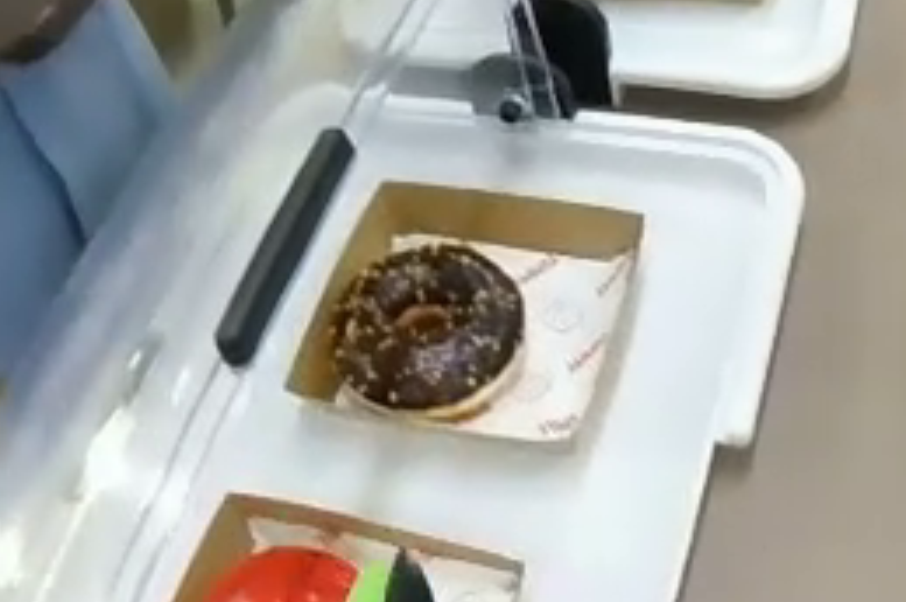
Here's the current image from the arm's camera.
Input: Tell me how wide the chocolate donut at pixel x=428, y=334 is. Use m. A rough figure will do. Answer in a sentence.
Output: Edge to edge, the chocolate donut at pixel x=428, y=334 spans 0.09 m.
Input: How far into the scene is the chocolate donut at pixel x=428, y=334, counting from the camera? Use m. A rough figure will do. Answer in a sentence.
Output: The camera's distance to the chocolate donut at pixel x=428, y=334 comes out to 0.58 m.
